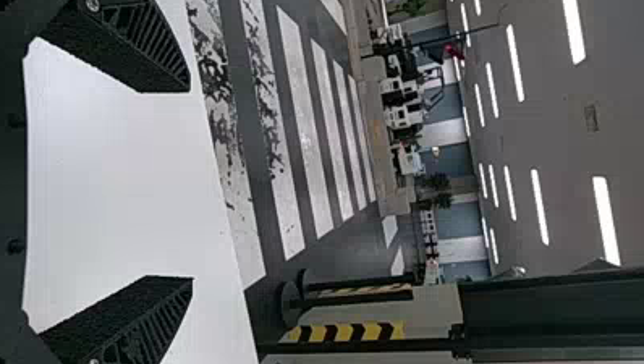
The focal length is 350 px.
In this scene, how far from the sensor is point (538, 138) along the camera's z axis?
533.7 cm

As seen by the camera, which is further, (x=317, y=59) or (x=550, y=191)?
(x=550, y=191)

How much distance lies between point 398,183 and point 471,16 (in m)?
4.531

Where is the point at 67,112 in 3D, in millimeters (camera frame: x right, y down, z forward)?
(-318, -87, 434)

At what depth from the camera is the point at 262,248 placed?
2331mm

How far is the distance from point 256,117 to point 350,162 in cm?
265.5

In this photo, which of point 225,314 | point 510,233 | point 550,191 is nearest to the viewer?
point 225,314

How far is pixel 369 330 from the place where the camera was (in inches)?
89.72

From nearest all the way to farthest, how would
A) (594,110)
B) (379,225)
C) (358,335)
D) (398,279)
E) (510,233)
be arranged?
(358,335)
(398,279)
(594,110)
(379,225)
(510,233)

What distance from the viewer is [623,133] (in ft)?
9.681

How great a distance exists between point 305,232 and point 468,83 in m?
10.002

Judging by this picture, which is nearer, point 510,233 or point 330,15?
point 330,15

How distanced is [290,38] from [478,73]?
288.82 inches

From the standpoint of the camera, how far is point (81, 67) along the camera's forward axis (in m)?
0.465

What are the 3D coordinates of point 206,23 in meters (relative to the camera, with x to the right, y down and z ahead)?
(-0.701, -0.962, 2.119)

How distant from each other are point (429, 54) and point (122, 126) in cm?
645.7

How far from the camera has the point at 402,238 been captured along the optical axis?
29.145 feet

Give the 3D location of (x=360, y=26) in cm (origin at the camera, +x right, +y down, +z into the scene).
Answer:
(75.6, -310.0, 699.3)

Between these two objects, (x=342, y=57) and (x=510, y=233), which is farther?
(x=510, y=233)

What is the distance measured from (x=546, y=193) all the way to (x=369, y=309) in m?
4.213

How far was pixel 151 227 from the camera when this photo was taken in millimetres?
529

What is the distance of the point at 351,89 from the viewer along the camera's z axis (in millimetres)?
5999

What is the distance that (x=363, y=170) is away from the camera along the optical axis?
5781mm
